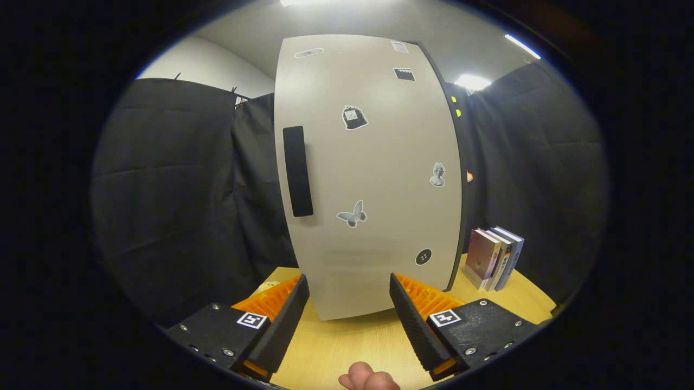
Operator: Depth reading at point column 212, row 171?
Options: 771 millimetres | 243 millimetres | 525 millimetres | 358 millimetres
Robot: 771 millimetres
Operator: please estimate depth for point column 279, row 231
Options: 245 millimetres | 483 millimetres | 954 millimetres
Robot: 954 millimetres
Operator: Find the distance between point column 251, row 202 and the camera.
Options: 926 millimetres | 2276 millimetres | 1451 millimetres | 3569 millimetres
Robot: 926 millimetres
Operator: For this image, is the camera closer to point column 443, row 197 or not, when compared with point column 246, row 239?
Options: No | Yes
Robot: Yes
